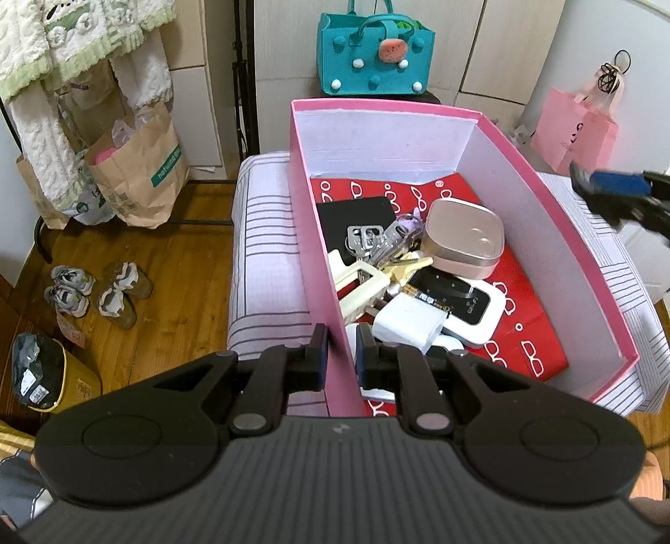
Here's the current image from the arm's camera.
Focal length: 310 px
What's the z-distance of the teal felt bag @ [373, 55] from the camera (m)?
0.661 metres.
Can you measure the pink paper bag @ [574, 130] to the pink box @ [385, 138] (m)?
0.869 metres or so.
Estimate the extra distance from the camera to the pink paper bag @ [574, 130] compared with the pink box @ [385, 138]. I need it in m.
by 0.420 metres
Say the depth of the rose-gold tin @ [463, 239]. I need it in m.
0.248 metres from the camera.
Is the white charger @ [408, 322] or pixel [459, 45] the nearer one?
The white charger @ [408, 322] is closer to the camera.
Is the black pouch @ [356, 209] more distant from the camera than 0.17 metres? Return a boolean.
True
